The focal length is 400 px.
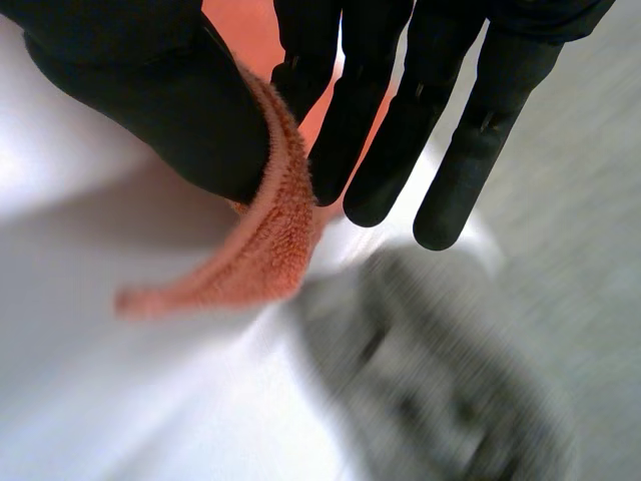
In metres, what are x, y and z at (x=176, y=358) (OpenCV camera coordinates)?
(-0.062, 0.054, 0.175)

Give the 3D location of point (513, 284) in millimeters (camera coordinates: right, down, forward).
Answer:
(307, 73, 614)

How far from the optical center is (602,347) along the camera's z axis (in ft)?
1.945

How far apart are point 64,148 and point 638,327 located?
711mm

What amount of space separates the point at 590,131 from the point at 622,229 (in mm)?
141

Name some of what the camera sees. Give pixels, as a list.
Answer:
- folded grey cloth (441, 381)

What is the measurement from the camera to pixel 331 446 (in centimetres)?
21.3

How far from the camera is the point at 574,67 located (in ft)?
1.564

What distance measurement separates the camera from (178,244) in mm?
197

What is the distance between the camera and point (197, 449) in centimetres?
16.4

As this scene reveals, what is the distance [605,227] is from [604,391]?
0.279 m

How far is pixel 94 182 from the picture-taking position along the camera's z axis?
0.588 ft

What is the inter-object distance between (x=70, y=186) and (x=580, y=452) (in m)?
0.856

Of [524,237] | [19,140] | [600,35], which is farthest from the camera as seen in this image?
[524,237]

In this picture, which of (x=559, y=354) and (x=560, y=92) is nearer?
(x=560, y=92)

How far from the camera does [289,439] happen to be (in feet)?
0.650

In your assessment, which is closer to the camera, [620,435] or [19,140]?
[19,140]

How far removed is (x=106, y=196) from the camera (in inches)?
7.11
